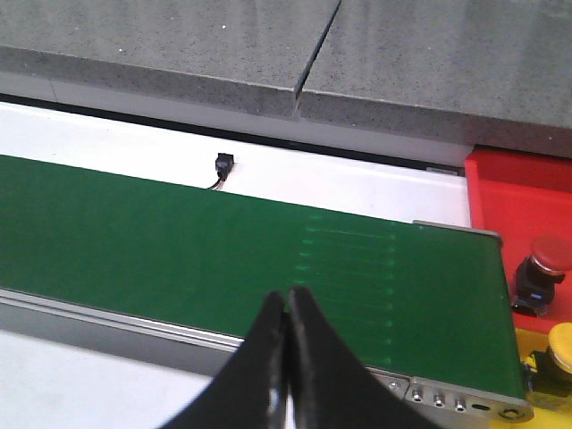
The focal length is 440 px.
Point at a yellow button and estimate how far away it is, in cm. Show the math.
Pixel: (560, 334)
Opposite edges: (560, 323), (560, 366)
Apparent span = 366 - 323 = 43 px
True span ≈ 3.1 cm
Distance from the camera = focal length · true span / apparent span = 440 · 3.1 / 43 = 31.7 cm
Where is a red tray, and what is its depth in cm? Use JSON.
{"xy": [519, 192], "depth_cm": 54.3}
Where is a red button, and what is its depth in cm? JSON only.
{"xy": [550, 250], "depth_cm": 37.4}
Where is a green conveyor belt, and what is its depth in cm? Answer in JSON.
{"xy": [414, 295], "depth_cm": 34.9}
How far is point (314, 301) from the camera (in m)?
0.102
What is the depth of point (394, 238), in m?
0.390
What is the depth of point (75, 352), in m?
0.383
